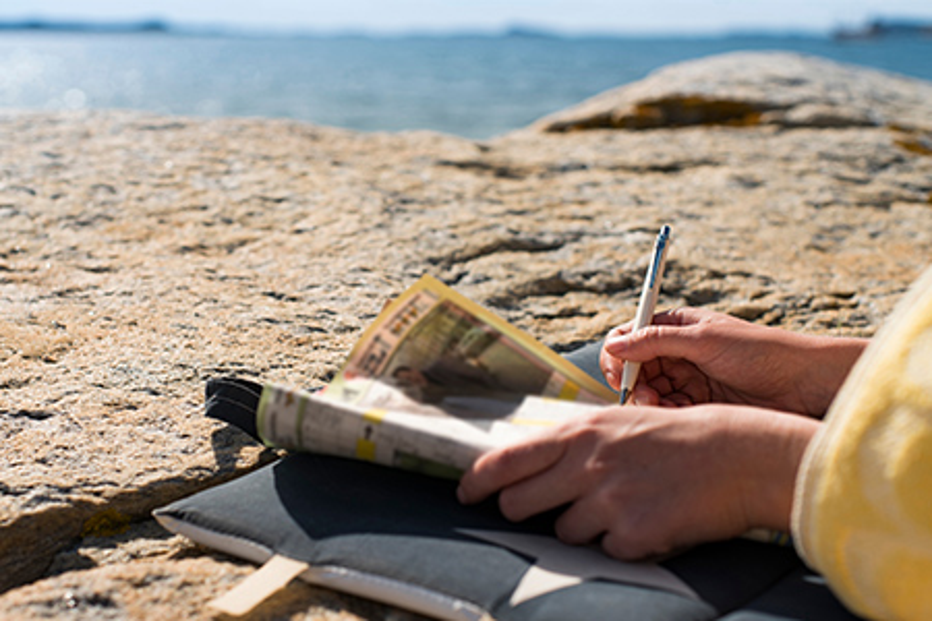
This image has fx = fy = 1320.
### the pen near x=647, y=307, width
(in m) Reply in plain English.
Just about 0.010m.

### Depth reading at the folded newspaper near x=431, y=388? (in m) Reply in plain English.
About 0.837m from the camera.

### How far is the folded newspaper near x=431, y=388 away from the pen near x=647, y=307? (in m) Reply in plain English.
I'd say 0.174m.

